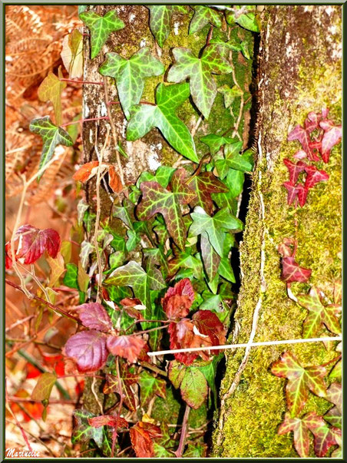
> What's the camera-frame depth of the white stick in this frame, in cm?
51.8 cm
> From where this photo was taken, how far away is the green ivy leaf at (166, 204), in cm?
54.3 cm
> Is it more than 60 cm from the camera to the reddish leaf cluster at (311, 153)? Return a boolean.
false
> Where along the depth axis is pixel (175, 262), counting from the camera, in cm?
55.8 cm
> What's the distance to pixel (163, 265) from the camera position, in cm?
56.3 cm
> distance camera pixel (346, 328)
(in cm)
49.5 cm
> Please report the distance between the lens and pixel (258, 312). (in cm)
51.7 cm
